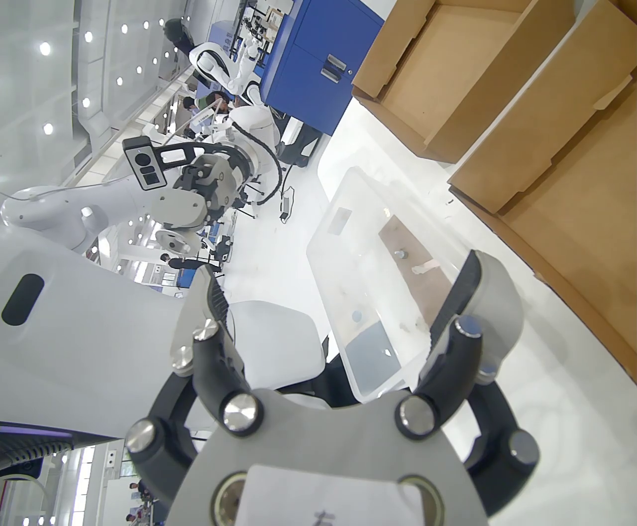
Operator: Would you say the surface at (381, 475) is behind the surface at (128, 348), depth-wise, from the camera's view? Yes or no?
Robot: no
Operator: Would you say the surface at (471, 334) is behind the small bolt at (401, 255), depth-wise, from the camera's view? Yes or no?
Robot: no
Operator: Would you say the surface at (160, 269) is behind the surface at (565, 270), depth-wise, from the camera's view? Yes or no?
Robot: yes
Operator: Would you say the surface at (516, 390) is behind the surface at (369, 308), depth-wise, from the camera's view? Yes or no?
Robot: no
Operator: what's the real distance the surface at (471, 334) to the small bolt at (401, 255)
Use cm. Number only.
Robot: 33.2
